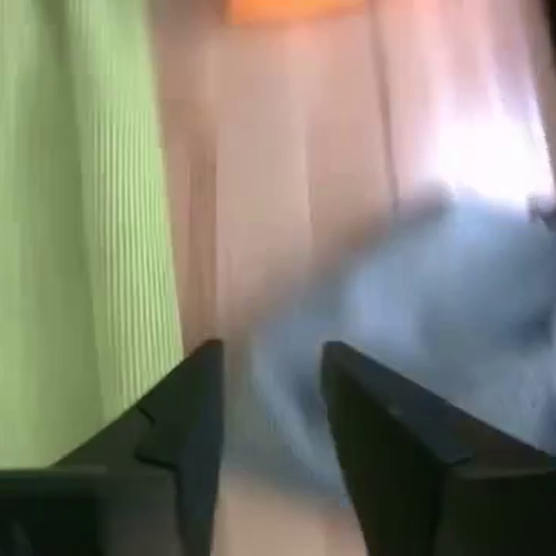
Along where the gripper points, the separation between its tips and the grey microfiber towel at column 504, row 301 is 3.0 inches.
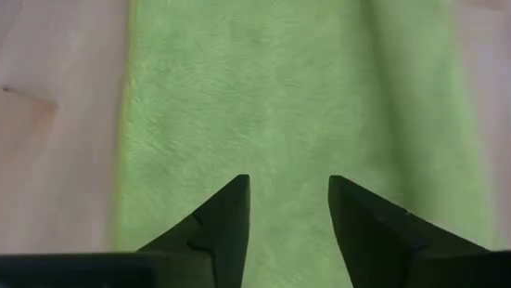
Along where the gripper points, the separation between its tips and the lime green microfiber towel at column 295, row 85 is 3.4 inches.
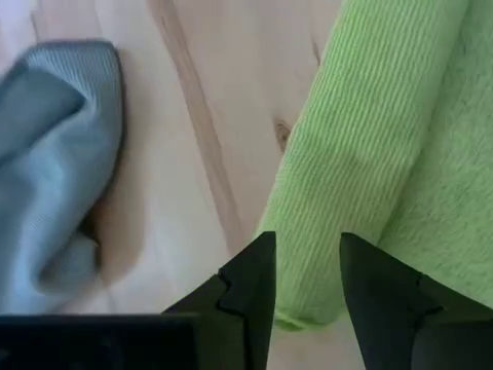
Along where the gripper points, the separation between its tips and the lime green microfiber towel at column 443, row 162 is 1.2 inches.
